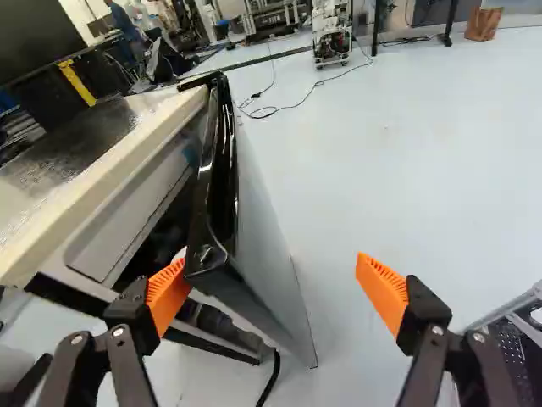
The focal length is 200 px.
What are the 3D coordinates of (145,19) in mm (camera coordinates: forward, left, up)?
(4349, 3009, 4291)

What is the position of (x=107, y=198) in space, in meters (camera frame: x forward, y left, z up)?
(0.251, 0.216, 0.016)

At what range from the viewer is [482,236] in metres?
0.881

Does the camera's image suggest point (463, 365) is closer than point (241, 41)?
Yes

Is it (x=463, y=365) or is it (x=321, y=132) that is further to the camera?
(x=321, y=132)

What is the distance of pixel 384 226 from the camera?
1.014 m

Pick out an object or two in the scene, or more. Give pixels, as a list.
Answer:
- black cord [268,383]

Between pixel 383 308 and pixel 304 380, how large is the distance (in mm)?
749

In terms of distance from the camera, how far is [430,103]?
1660mm

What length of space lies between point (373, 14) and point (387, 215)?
11.080 ft

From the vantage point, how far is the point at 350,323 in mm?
771

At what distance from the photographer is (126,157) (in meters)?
0.270

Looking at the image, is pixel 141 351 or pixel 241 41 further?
pixel 241 41

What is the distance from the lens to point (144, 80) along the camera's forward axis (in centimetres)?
459.9

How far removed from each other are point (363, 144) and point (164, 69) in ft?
15.555

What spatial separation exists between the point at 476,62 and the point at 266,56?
3.324 m

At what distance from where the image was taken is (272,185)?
1.402 metres

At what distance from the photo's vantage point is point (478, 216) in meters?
0.945
